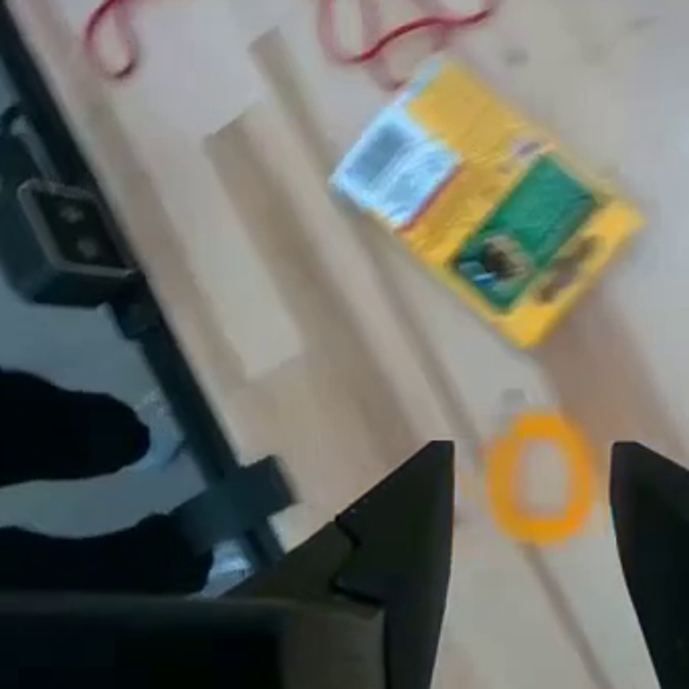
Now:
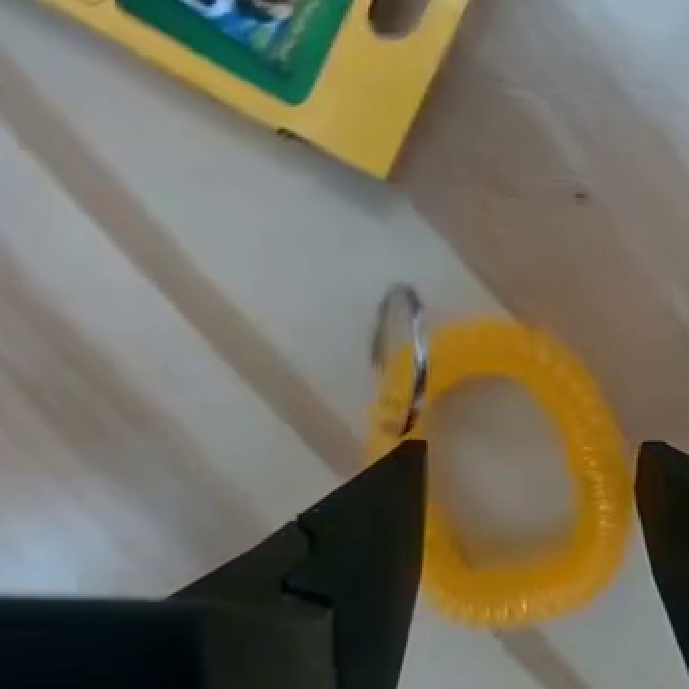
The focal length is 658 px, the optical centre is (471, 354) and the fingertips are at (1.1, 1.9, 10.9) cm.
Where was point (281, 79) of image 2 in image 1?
[501, 306]
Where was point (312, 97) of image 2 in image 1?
[512, 315]
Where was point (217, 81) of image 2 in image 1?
[476, 301]
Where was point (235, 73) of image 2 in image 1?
[484, 300]
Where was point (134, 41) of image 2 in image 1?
[449, 283]
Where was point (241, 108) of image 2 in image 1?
[480, 313]
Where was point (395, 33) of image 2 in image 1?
[548, 302]
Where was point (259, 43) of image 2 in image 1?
[497, 291]
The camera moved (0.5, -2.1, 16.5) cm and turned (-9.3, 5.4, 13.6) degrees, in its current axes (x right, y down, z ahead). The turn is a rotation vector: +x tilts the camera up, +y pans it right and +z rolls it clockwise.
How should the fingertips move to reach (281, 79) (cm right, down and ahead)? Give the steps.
In image 1: (501, 306)
Lens distortion: small
Corrected for the turn = (501, 306) rotated by (9.3, -5.4, -13.6) degrees = (414, 199)
Shift in x = 414 - 281 = 133 px
Pixels from centre = 414 - 471 = -57 px
Depth = (focal length * move right - pixels from centre * move ahead) / shift = (658 * 0.5 - (-57) * 16.5) / 133 = (329 - (-940.5)) / 133 = 1269.5 / 133 = 9.5 cm
Right of the camera = (x - centre x) * depth / focal length = (281 - 471) * 9.5 / 658 = -2.7 cm
Down from the camera = (y - centre y) * depth / focal length = (79 - 354) * 9.5 / 658 = -4.0 cm
Offset = (right, down, depth) - fingertips = (-2.7, -4.0, 9.5) - (1.1, 1.9, 10.9) = (-3.8, -5.9, -1.4) cm
Between the fingers? no
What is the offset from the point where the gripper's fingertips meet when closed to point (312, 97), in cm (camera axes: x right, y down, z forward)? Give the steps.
In image 1: (512, 315)
Lens distortion: small
Corrected for the turn = (512, 315) rotated by (9.3, -5.4, -13.6) degrees = (427, 205)
Shift in x = 427 - 312 = 115 px
Pixels from centre = 427 - 471 = -44 px
Depth = (focal length * move right - pixels from centre * move ahead) / shift = (658 * 0.5 - (-44) * 16.5) / 115 = (329 - (-726)) / 115 = 1055 / 115 = 9.2 cm
Right of the camera = (x - centre x) * depth / focal length = (312 - 471) * 9.2 / 658 = -2.2 cm
Down from the camera = (y - centre y) * depth / focal length = (97 - 354) * 9.2 / 658 = -3.6 cm
Offset = (right, down, depth) - fingertips = (-2.2, -3.6, 9.2) - (1.1, 1.9, 10.9) = (-3.3, -5.5, -1.7) cm
Between the fingers? no
